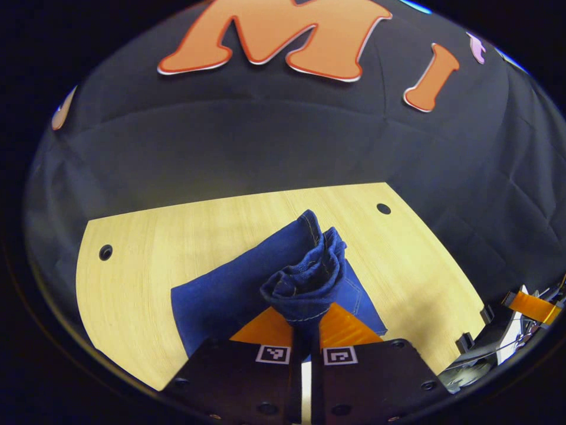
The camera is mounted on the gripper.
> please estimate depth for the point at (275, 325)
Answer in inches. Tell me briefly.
I'd say 3.7 inches.
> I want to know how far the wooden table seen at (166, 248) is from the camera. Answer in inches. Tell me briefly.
Its depth is about 15.0 inches.
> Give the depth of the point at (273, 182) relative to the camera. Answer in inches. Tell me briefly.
Estimated at 21.3 inches.
